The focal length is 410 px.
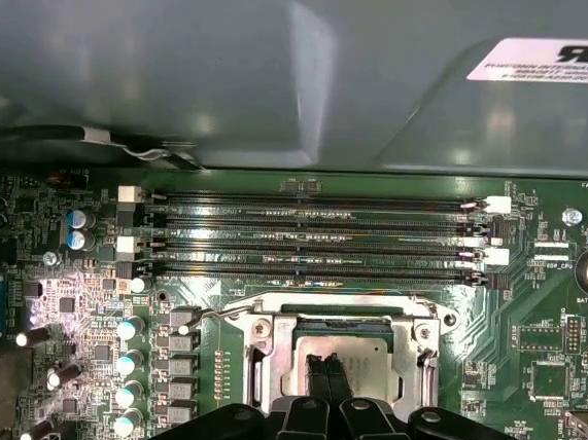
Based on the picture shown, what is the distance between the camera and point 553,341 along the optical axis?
17.4 centimetres

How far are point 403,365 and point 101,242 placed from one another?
0.143m

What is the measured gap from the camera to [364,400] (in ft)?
0.390

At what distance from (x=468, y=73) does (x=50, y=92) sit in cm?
9.9

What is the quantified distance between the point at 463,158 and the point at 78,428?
0.661ft

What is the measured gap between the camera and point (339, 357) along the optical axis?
0.554ft

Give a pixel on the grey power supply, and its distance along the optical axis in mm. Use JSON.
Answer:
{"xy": [286, 76], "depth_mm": 88}

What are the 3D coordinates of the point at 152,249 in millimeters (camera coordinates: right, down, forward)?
(-60, 13, 174)

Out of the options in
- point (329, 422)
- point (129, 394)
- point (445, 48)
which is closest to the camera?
point (445, 48)

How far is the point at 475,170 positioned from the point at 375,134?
0.071 m

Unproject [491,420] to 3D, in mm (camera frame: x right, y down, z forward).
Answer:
(88, 89, 174)

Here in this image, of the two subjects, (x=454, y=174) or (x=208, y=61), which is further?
(x=454, y=174)

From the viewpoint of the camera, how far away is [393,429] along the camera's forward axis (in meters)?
0.101

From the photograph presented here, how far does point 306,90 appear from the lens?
0.307 feet

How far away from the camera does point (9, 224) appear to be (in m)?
0.186

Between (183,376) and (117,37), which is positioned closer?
(117,37)

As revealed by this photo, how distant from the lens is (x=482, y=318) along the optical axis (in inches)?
6.92

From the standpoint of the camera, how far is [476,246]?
0.551 ft
